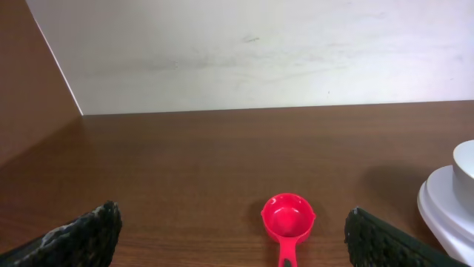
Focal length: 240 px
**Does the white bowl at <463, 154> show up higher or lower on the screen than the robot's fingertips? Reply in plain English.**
In the photo, the white bowl at <463, 154> appears higher than the robot's fingertips.

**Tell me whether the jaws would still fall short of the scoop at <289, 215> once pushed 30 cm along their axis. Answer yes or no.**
no

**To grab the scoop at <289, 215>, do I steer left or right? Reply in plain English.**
right

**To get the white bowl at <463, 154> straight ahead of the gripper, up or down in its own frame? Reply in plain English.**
The gripper should go down.

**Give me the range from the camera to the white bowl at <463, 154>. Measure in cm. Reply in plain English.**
Roughly 25.9 cm from the viewpoint.

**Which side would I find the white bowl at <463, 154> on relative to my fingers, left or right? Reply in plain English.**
Right for the white bowl at <463, 154>.

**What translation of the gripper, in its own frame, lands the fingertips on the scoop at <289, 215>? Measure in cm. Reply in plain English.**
Move the gripper 6.4 cm right, 14.8 cm down and 15.1 cm forward.

